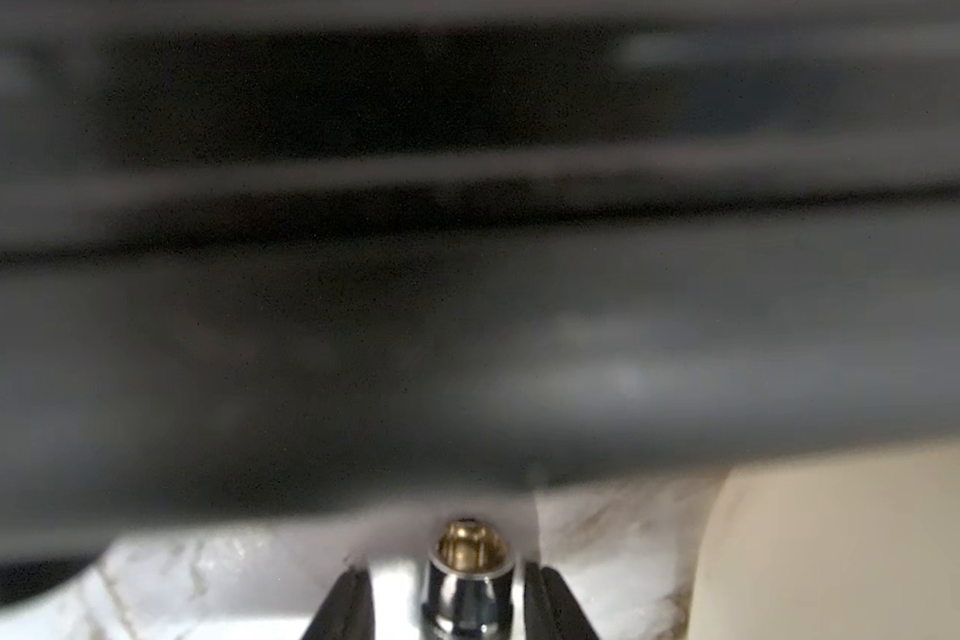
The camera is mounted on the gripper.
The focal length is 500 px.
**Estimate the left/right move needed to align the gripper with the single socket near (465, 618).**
2 millimeters right

